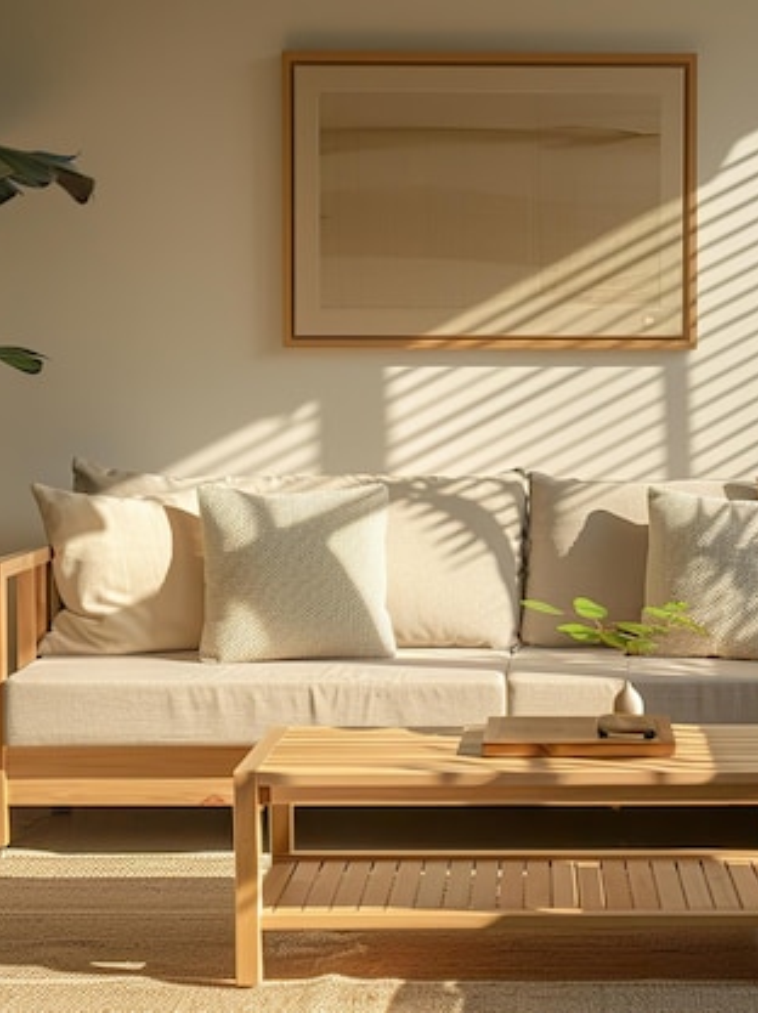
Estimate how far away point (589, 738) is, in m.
3.321
